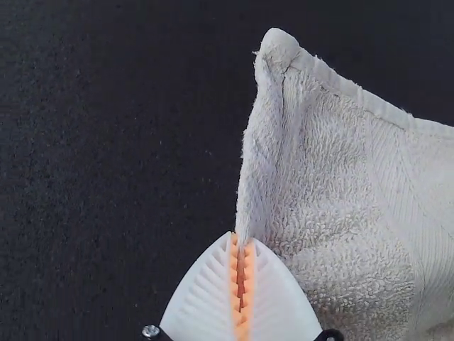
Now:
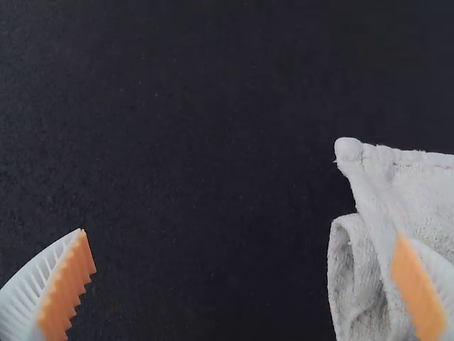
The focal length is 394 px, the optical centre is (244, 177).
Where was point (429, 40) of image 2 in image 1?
hidden
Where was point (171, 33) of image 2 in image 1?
[79, 181]
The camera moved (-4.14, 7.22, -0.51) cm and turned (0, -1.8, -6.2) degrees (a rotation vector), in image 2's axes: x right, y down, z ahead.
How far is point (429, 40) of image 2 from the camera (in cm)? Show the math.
In image 1: hidden, so can't triangulate
Depth by eye ≈ 22.5 cm
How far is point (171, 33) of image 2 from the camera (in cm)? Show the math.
In image 1: (79, 181)
Lens distortion: too large to triangulate
Depth by eye ≈ 20.0 cm
